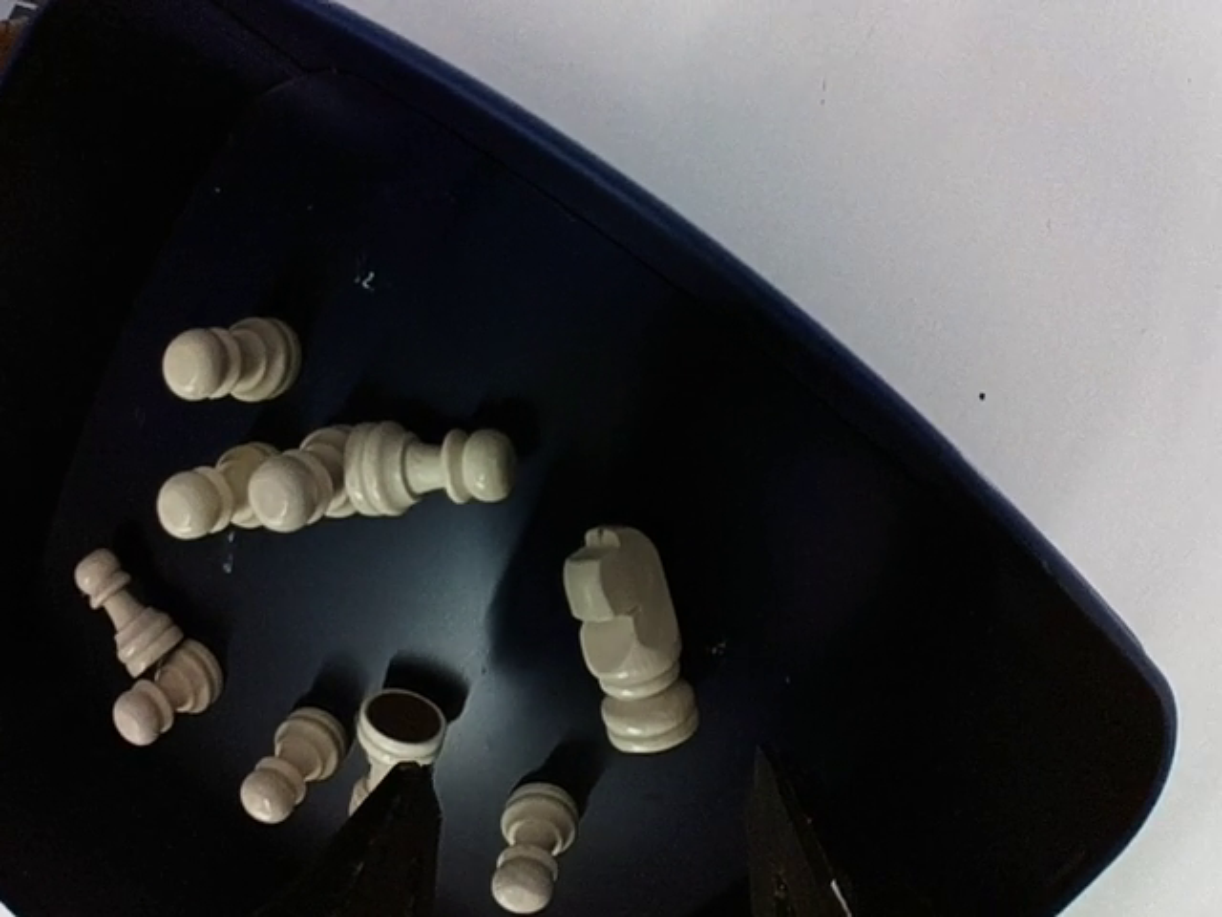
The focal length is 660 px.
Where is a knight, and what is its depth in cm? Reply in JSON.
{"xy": [632, 640], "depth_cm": 10.1}
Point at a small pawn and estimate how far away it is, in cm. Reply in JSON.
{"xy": [533, 843], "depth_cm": 11.0}
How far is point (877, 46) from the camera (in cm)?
9.8
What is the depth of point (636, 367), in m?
0.109
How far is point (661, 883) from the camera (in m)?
0.126
